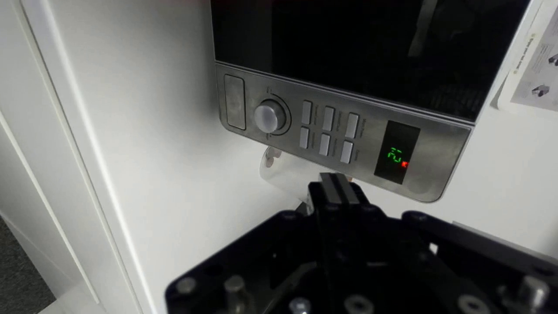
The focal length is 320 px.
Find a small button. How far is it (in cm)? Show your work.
Position in the image: (328, 114)
Edge pixels: (327, 130), (330, 107)
Span in pixels = √((330 − 327)² + (130 − 107)²) = 23 px
Real span ≈ 2.0 cm
Depth = focal length × real span / span in pixels = 320 × 2.0 / 23 = 27.8 cm
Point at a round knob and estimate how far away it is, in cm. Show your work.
Position in the image: (270, 117)
Edge pixels: (259, 105), (280, 128)
Span in pixels = √((280 − 259)² + (128 − 105)²) = 31 px
Real span ≈ 2.8 cm
Depth = focal length × real span / span in pixels = 320 × 2.8 / 31 = 28.9 cm
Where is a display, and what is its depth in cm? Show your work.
Position in the image: (402, 133)
Edge pixels: (381, 147), (411, 156)
Span in pixels = √((411 − 381)² + (156 − 147)²) = 31 px
Real span ≈ 2.3 cm
Depth = focal length × real span / span in pixels = 320 × 2.3 / 31 = 23.7 cm
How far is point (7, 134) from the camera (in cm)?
38.3
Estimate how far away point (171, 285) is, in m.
0.086
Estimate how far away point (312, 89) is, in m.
0.261
